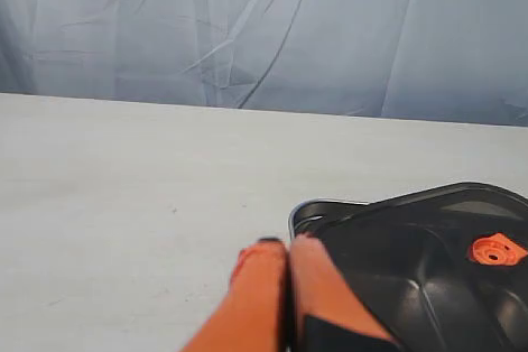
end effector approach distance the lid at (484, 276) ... 244 millimetres
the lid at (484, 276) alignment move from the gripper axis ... Right 147 millimetres, down 169 millimetres
